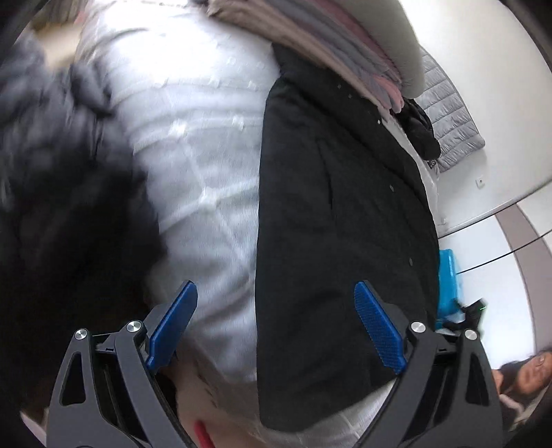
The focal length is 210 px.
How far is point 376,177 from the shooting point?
38.5 cm

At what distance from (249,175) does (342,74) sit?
67.0 centimetres

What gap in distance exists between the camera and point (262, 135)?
0.22 m

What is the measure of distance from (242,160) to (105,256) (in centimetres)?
13.8

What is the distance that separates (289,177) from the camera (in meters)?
0.21

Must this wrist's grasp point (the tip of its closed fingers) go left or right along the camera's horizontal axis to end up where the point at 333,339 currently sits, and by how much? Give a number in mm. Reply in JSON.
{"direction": "right", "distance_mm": 52}

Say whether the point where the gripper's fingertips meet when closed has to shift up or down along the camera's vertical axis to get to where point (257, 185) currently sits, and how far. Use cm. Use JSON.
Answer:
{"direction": "up", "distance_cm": 7.1}

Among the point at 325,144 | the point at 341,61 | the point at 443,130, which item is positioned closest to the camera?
the point at 325,144

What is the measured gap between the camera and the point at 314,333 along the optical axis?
16.1cm

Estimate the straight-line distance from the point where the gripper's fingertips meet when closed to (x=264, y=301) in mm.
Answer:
33

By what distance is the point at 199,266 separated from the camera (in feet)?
0.46

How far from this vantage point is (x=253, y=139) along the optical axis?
0.21 m

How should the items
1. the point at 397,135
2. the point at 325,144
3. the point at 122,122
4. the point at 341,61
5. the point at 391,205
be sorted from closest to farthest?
the point at 122,122
the point at 325,144
the point at 391,205
the point at 341,61
the point at 397,135

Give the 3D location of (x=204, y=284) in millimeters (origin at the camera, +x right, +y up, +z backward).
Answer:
(-49, -41, -140)

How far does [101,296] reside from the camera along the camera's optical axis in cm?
8.7

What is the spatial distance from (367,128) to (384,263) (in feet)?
1.13

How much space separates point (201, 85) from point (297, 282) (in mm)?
223

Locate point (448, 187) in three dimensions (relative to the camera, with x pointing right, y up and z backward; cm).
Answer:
(175.7, 39.1, -158.8)

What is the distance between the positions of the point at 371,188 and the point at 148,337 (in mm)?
369

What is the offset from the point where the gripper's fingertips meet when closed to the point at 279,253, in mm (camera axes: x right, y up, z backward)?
(4, 13, -43)

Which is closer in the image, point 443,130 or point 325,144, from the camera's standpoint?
point 325,144

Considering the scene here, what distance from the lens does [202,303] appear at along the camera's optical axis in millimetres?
139

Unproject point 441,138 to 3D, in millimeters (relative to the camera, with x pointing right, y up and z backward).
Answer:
(1505, 790, -1360)

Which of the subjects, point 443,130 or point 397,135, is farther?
point 443,130

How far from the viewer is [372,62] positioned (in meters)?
0.55

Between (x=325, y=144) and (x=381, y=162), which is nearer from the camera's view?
(x=325, y=144)
